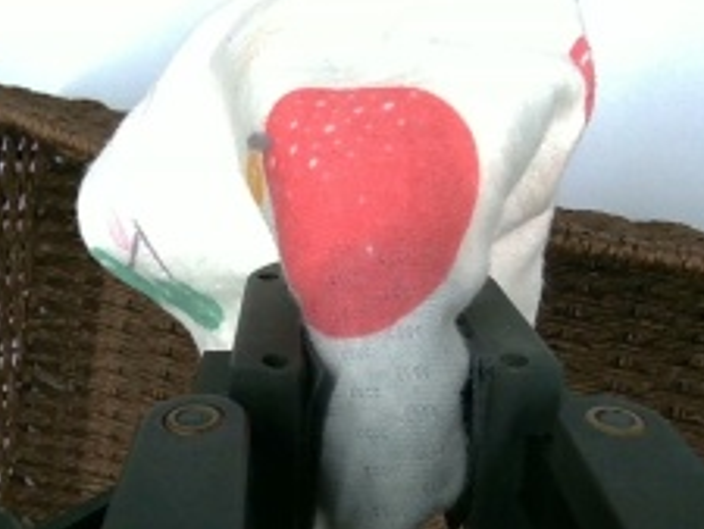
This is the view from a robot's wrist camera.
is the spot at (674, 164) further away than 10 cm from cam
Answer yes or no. Yes
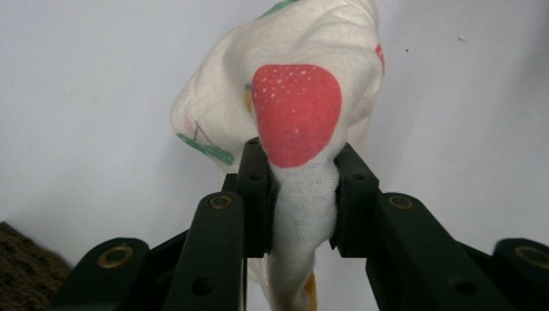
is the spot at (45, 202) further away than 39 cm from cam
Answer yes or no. No
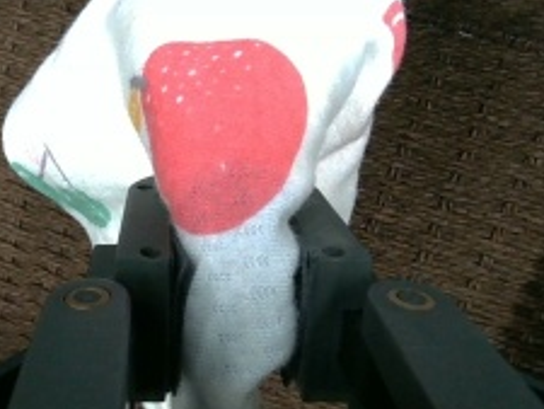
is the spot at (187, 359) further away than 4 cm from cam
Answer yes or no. Yes
